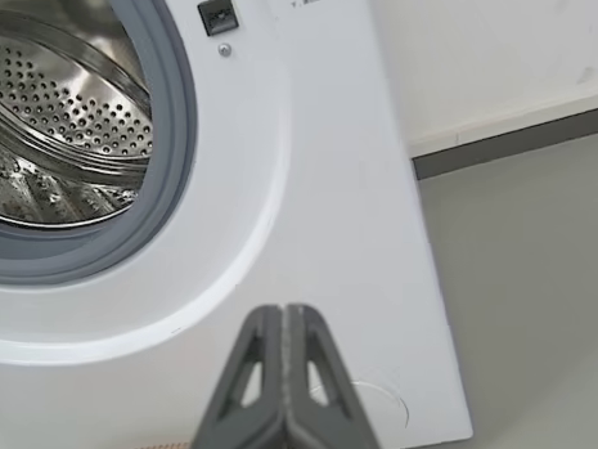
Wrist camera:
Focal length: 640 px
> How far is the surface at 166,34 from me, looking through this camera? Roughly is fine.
44cm.
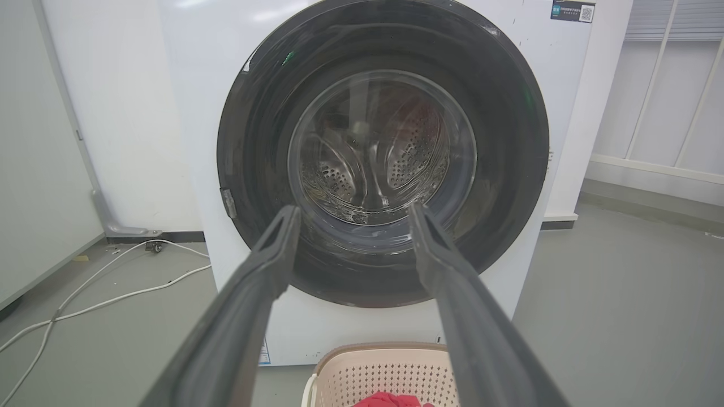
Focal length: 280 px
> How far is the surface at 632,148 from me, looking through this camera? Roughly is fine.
143cm.
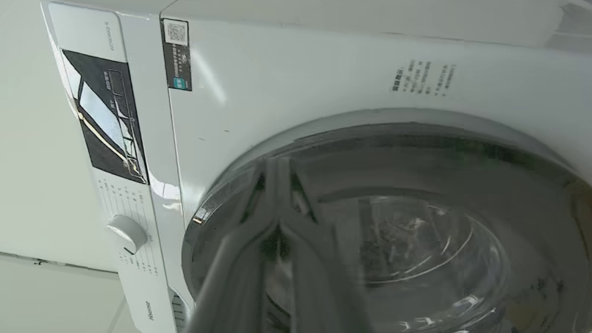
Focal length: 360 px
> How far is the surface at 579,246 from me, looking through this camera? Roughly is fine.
37cm.
